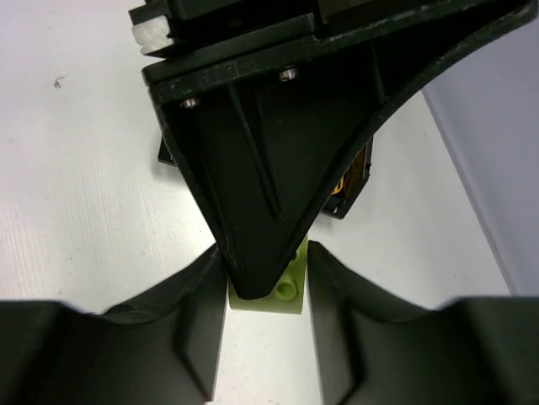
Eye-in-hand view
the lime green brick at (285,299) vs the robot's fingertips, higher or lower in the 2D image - Lower.
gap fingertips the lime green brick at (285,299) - 24 mm.
